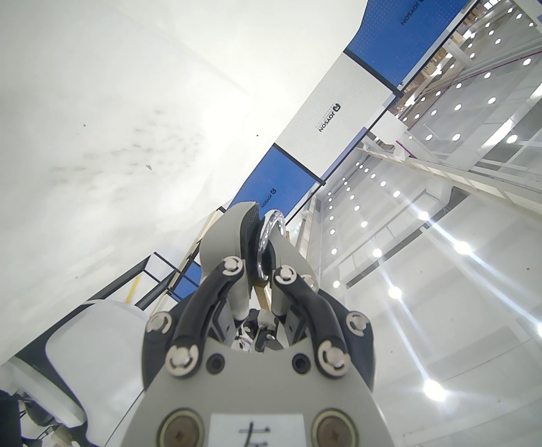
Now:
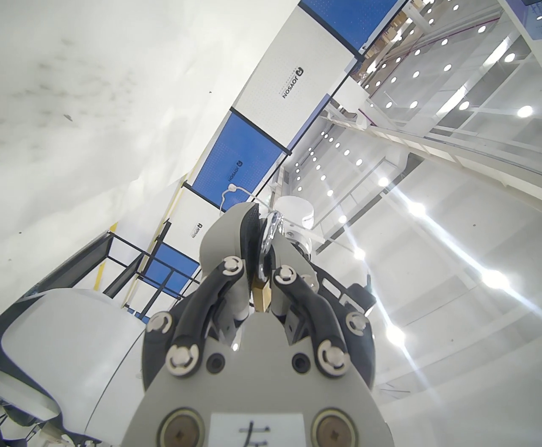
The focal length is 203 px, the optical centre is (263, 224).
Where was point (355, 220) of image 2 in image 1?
[391, 255]
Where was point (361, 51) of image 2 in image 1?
[400, 87]
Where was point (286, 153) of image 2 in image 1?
[320, 183]
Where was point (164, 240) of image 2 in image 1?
[195, 259]
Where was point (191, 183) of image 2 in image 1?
[226, 207]
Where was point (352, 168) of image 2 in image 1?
[388, 200]
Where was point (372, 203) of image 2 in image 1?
[411, 238]
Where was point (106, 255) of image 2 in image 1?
[143, 269]
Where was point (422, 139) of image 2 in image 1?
[467, 172]
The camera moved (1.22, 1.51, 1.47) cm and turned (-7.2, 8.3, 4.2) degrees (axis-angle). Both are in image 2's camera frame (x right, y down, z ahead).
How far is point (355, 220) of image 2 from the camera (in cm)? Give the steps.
In image 1: (391, 255)
Lens distortion: small
Without the rotation = (391, 255) rotated by (7.2, -8.3, -4.2) degrees = (353, 220)
Shift in x = 353 - 355 = -2 px, too small to triangulate
Depth by eye ≈ 574.9 cm
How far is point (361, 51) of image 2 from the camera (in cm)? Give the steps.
In image 1: (400, 87)
Lens distortion: too large to triangulate
Depth by eye ≈ 248.6 cm
